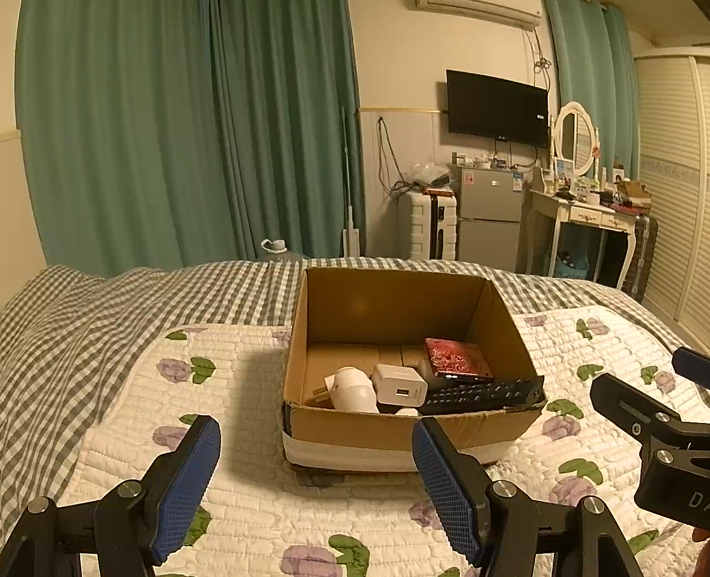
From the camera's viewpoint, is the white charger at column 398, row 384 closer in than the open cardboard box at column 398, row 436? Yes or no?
no

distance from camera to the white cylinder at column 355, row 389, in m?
About 0.313 m from the camera.

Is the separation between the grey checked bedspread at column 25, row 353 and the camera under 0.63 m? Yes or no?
yes

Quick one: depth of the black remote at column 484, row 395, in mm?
Roughly 271 mm.

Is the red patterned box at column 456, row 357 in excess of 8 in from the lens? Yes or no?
yes

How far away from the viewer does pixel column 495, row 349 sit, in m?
The depth is 0.344 m.

